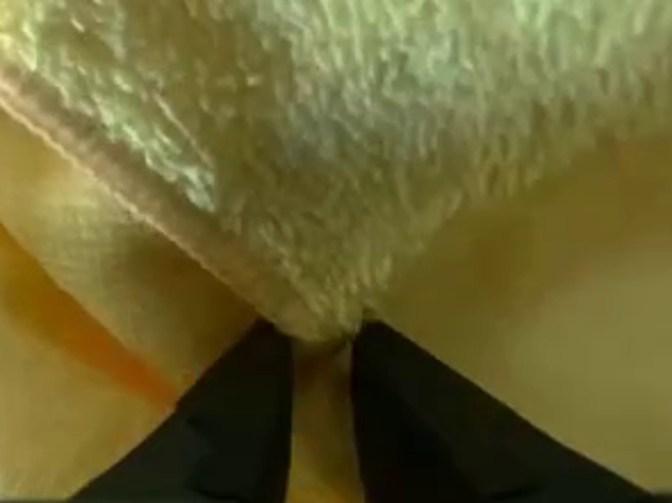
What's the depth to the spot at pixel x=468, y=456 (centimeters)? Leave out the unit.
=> 6.8
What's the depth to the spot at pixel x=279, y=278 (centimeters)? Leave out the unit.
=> 10.4
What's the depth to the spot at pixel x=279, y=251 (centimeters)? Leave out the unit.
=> 10.3
